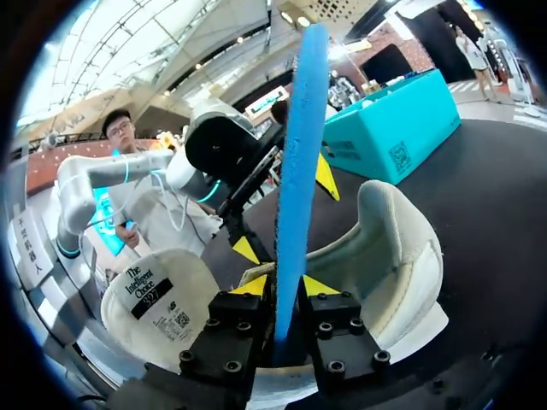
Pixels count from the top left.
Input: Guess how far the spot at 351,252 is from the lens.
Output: 0.4 ft.
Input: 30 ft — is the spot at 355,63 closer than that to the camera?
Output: Yes.
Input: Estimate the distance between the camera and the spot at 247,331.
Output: 0.2 ft.
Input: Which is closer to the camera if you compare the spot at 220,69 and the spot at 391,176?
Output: The spot at 391,176.
